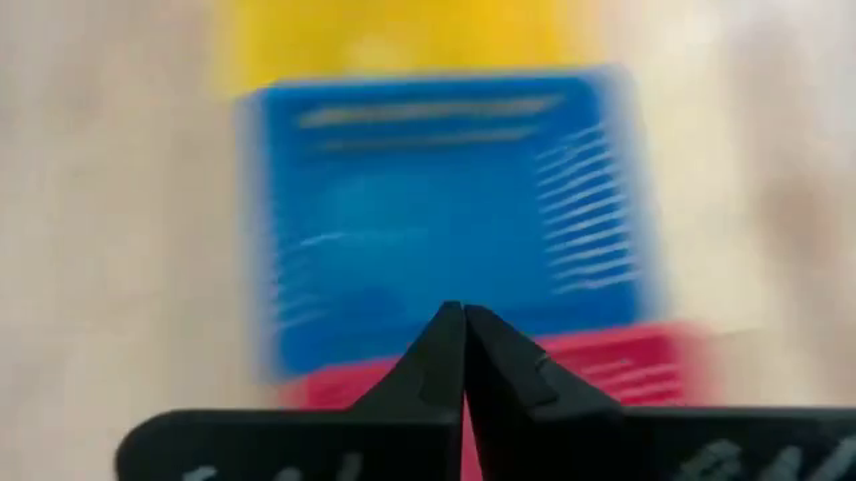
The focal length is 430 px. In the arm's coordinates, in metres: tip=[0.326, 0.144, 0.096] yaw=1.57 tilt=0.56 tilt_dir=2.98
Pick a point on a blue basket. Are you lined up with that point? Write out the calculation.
Blue basket: pixel (444, 189)
Going straight down, the gripper lands at: (423, 322)
Gap right in the image ≈ 0.010 m
Gap up in the image ≈ 0.069 m
Image right, in the arm's axes = (cos(yaw), sin(yaw)) = (cos(1.57), sin(1.57)) = (0.001, 1.000)
Image up, in the arm's axes = (-sin(yaw), cos(yaw)) = (-1.000, 0.001)
Move = gap right × image right + gap up × image up = 0.010 × (0.001, 1.000) + 0.069 × (-1.000, 0.001) = (-0.069, 0.010) m
Target = tip + move = (0.326, 0.144) + (-0.069, 0.010) = (0.257, 0.154) m
Distance to move = √((-0.069)² + 0.010²) = 0.070 m
Lined up (within 0.02 m)? 0.070 ≥ 0.02, so no
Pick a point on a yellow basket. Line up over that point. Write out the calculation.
Yellow basket: pixel (289, 39)
Going straight down, the gripper lands at: (423, 322)
Gap right in the image ≈ -0.074 m
Gap up in the image ≈ 0.149 m
Image right, in the arm's axes = (cos(yaw), sin(yaw)) = (cos(1.57), sin(1.57)) = (0.001, 1.000)
Image up, in the arm's axes = (-sin(yaw), cos(yaw)) = (-1.000, 0.001)
Move = gap right × image right + gap up × image up = -0.074 × (0.001, 1.000) + 0.149 × (-1.000, 0.001) = (-0.149, -0.074) m
Target = tip + move = (0.326, 0.144) + (-0.149, -0.074) = (0.177, 0.070) m
Distance to move = √((-0.149)² + (-0.074)²) = 0.166 m
Lined up to begin with (within 0.02 m)? 0.166 ≥ 0.02, so no
